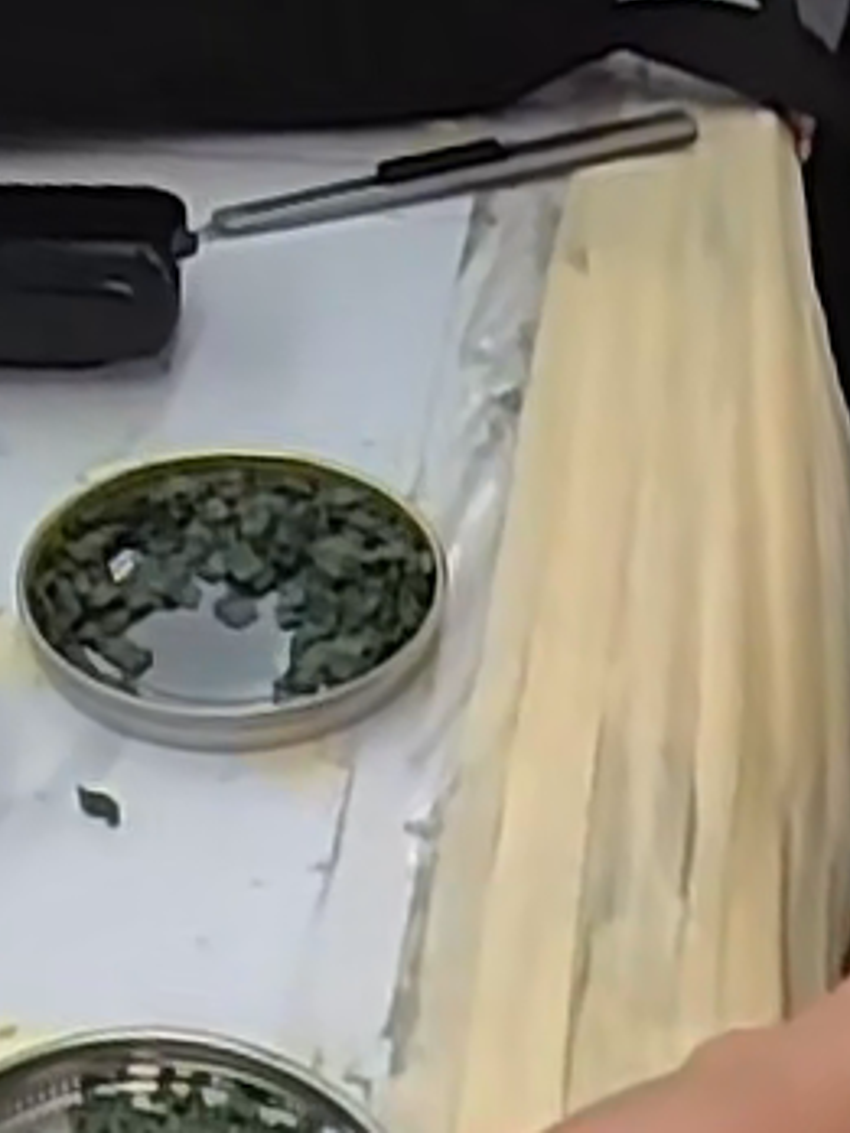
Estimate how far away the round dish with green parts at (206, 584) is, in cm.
39.1
